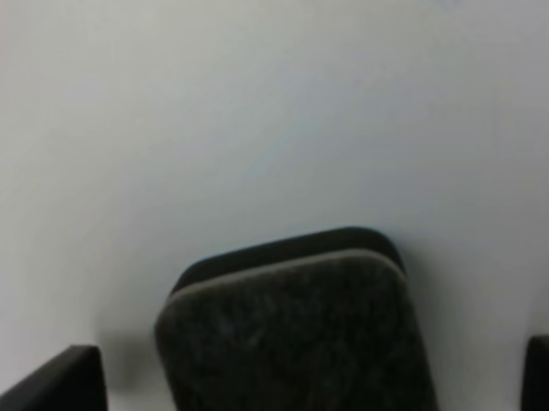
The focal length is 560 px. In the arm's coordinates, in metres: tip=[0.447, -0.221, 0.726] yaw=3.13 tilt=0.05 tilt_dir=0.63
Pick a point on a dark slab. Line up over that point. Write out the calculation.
Dark slab: at (297, 344)
Where the gripper would land: (317, 370)
Offset right in the picture ≈ -0.003 m
Offset up in the picture ≈ 0.017 m
Picture right, in the arm's axes = (cos(yaw), sin(yaw)) = (cos(3.13), sin(3.13)) = (-1.000, 0.012)
Picture up, in the arm's axes = (-sin(yaw), cos(yaw)) = (-0.012, -1.000)
Move = offset right × picture right + offset up × picture up = -0.003 × (-1.000, 0.012) + 0.017 × (-0.012, -1.000) = (0.003, -0.017) m
Target = tip + move = (0.447, -0.221) + (0.003, -0.017) = (0.450, -0.238) m
Distance to move = √(0.003² + (-0.017)²) = 0.017 m
Lined up to begin with (within 0.02 m)? 0.017 < 0.02, so yes
